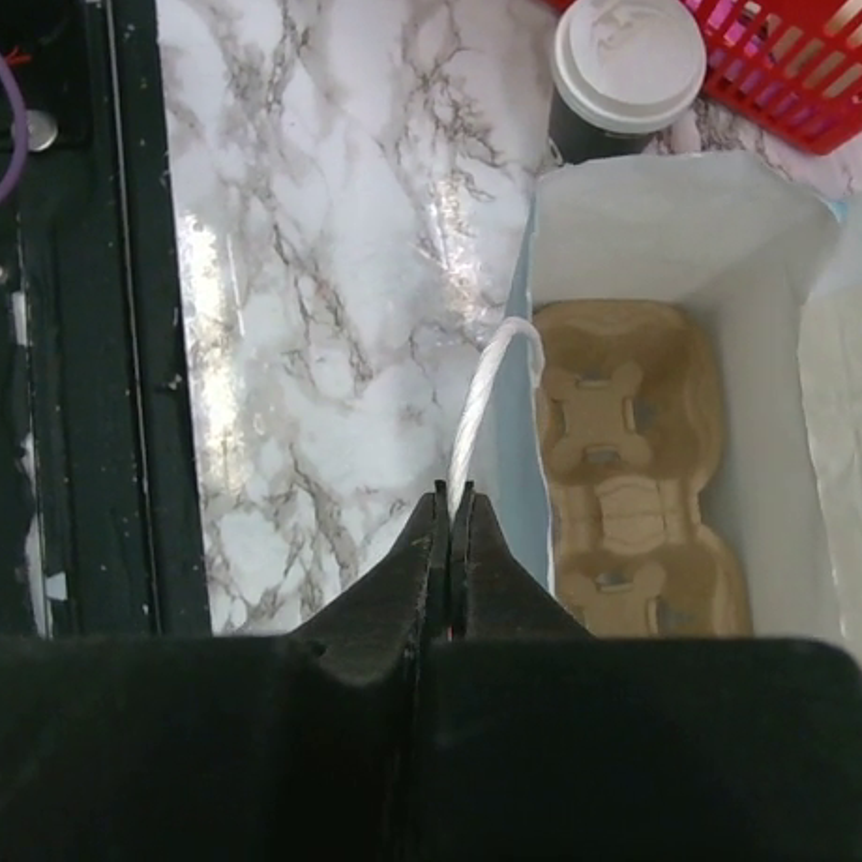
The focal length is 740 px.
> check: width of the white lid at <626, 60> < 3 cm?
No
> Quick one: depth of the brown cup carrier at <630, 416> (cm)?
40.5 cm
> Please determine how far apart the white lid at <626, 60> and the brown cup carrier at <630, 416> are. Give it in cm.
20.2 cm
